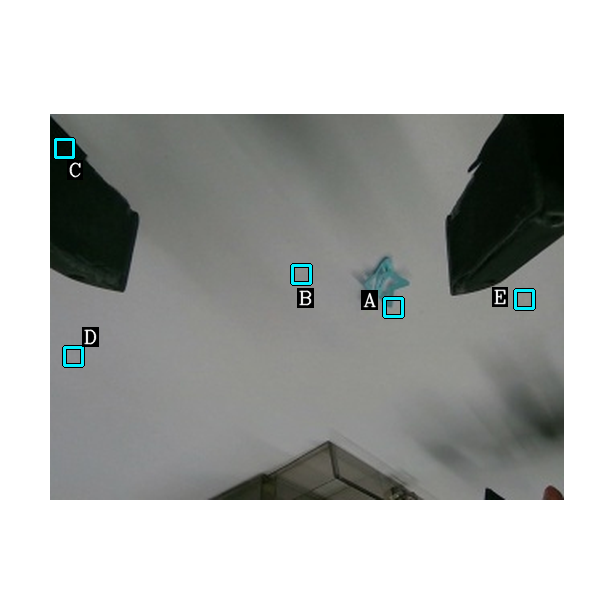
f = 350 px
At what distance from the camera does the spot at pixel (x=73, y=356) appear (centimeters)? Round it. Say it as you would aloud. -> Twenty-one centimetres
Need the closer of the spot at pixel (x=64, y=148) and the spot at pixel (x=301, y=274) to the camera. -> The spot at pixel (x=64, y=148)
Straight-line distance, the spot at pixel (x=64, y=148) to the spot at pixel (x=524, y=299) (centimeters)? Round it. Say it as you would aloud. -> Twenty-three centimetres
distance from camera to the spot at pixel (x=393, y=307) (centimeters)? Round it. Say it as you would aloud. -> Twenty centimetres
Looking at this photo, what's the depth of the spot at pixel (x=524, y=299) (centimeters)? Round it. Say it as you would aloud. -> Twenty-one centimetres
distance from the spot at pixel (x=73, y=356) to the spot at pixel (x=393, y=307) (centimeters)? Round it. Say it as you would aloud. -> Nineteen centimetres
